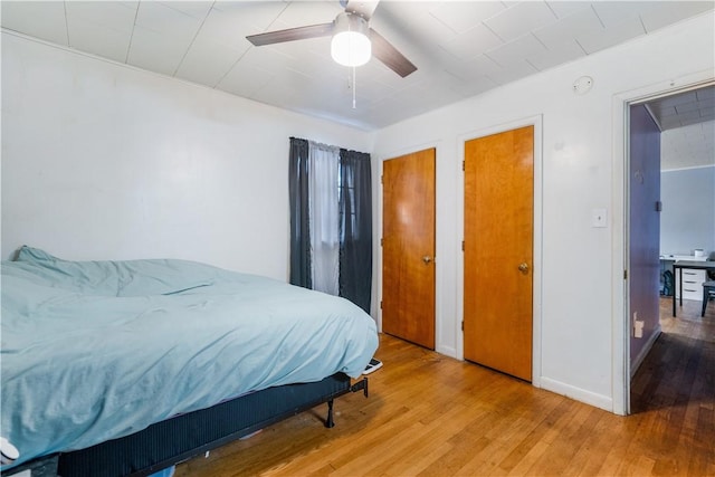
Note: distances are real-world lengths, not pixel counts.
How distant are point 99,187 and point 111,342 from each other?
5.51 feet

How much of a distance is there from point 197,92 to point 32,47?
97 cm

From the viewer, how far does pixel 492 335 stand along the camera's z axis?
8.79 ft

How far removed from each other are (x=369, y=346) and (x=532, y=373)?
151cm

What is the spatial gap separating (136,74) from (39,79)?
0.56 metres

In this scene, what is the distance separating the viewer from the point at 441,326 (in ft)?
10.1

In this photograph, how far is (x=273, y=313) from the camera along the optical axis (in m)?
1.49

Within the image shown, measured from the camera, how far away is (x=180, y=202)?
8.41ft

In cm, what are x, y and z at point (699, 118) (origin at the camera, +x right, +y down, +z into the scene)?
(330, -115, 303)

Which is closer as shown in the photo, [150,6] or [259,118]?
[150,6]

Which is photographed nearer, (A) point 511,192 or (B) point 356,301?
(A) point 511,192

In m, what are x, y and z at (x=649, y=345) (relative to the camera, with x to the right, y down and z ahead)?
(2.93, 1.08, 3.16)

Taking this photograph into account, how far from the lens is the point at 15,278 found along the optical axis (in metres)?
1.46

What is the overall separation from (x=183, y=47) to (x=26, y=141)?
3.80 feet

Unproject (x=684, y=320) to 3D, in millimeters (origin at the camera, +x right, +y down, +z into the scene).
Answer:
(4233, 1057, 4078)

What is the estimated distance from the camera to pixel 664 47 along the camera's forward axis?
1870 mm

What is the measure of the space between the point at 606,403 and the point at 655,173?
2.62 meters

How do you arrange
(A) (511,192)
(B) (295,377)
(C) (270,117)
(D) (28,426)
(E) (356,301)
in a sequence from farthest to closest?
(E) (356,301)
(C) (270,117)
(A) (511,192)
(B) (295,377)
(D) (28,426)

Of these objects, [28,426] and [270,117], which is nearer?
[28,426]

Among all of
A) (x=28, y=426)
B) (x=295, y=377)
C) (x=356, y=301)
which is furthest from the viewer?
(x=356, y=301)

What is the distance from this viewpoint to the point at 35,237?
203 centimetres

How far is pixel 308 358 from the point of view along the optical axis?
151 centimetres

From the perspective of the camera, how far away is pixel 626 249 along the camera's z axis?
2055 mm
